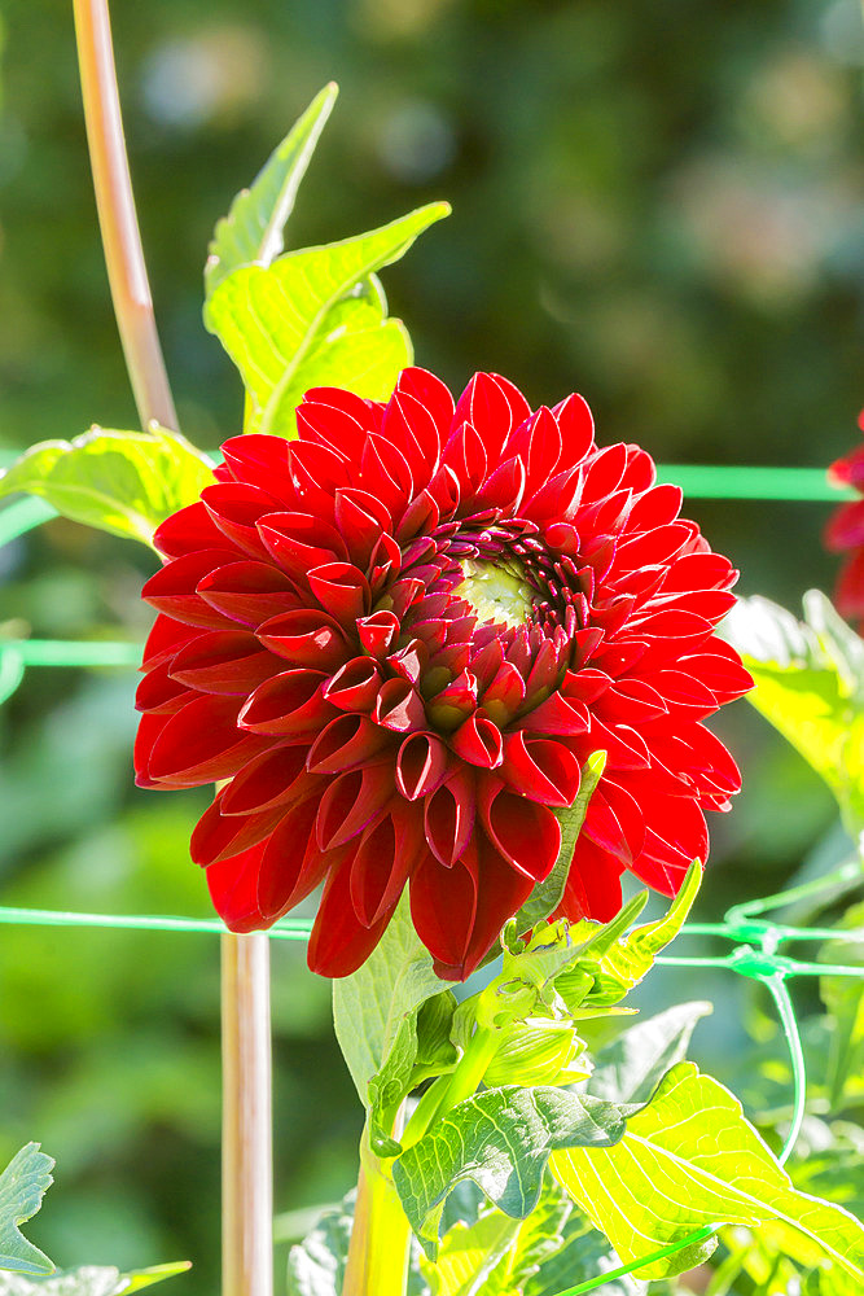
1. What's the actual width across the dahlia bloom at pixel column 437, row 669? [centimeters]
about 10 centimeters
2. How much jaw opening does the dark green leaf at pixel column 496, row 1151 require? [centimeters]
about 2 centimeters
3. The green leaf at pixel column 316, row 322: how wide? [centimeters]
about 3 centimeters
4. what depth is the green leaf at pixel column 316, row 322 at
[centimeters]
about 40 centimeters
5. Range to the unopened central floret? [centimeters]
about 34 centimeters
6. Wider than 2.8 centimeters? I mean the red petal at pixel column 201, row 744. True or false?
false
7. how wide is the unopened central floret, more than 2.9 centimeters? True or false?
false
